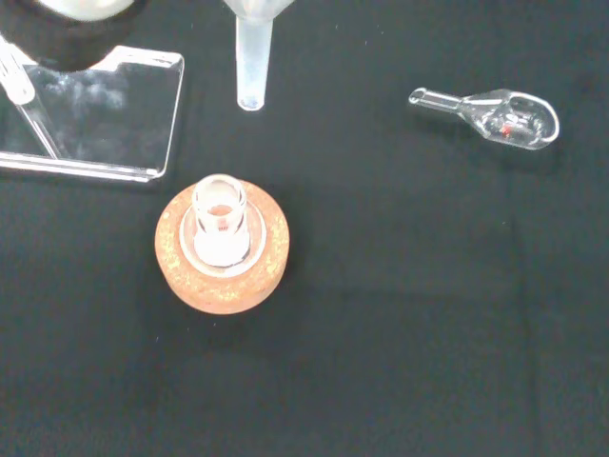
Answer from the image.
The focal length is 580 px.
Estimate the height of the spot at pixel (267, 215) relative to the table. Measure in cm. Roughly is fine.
3
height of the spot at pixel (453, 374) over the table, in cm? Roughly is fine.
0
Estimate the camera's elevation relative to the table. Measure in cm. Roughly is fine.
35
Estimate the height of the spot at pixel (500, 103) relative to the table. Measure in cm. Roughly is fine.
2
